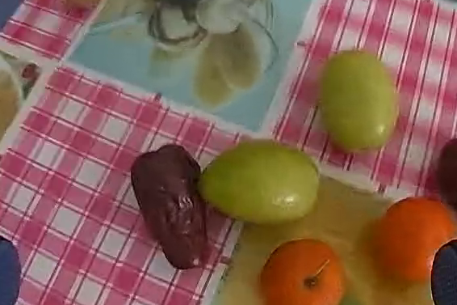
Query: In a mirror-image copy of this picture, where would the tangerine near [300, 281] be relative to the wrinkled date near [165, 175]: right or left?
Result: left
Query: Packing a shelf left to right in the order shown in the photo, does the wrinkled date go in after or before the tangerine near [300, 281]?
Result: before
